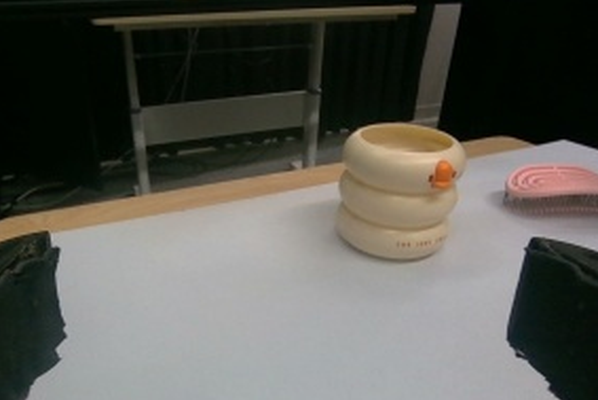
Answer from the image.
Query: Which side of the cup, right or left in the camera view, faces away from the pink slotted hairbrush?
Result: Left.
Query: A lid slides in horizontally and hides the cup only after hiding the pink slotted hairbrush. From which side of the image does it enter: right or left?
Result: Right.
